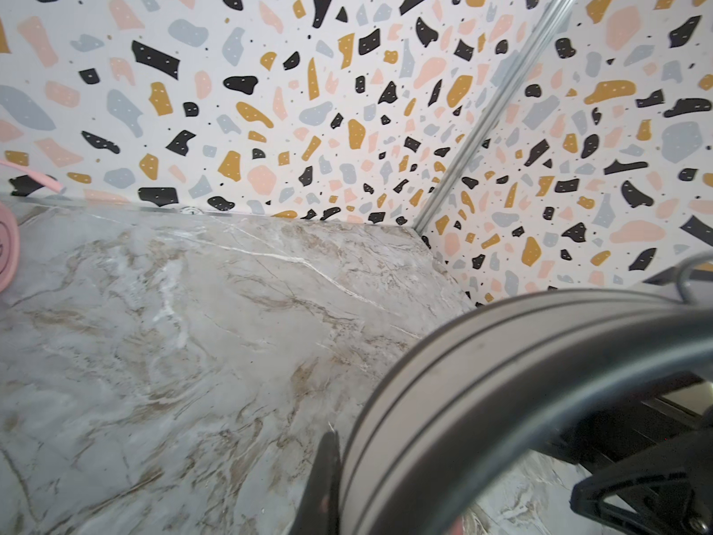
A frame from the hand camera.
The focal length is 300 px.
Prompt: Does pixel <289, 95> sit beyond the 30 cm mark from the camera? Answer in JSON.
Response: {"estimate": true}

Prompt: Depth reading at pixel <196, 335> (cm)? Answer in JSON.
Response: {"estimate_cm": 37}

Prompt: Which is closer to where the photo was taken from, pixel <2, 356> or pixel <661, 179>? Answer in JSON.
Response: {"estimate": "pixel <2, 356>"}

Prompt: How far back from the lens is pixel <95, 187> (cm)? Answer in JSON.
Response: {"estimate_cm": 46}

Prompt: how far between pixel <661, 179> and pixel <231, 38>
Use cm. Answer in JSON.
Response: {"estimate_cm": 74}

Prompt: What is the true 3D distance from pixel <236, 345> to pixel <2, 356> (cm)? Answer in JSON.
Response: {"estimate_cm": 21}

